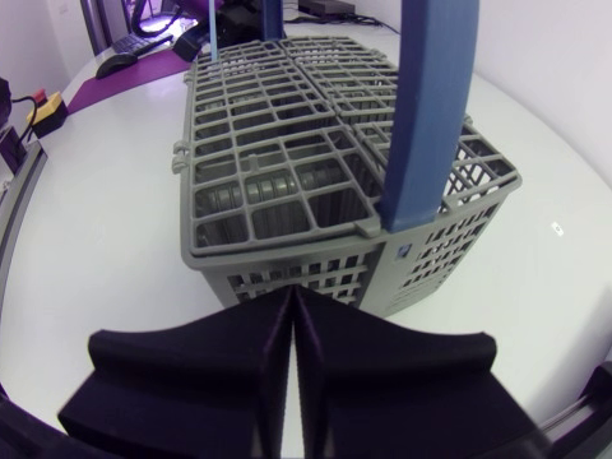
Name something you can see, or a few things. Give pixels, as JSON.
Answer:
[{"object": "basket", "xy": [282, 166]}]

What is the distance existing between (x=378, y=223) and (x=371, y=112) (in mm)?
70

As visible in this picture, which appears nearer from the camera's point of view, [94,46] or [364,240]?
[364,240]

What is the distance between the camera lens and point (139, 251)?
0.226m

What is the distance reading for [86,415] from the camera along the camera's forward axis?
0.102 feet

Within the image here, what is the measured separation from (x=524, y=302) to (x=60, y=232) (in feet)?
1.527

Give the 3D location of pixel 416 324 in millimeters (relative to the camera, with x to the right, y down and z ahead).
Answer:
(79, 68, 190)

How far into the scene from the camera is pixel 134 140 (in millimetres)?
335

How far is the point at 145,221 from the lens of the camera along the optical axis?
9.75 inches

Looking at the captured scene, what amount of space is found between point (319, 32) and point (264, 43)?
1.892 feet

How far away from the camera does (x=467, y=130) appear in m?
0.128

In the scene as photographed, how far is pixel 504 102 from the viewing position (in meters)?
0.427

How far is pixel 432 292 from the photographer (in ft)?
0.649

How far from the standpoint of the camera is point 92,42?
1.628 m

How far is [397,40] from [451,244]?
739 millimetres

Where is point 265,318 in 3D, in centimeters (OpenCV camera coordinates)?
(-1.0, 2.4, 7.4)

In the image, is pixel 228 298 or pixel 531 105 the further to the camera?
pixel 531 105
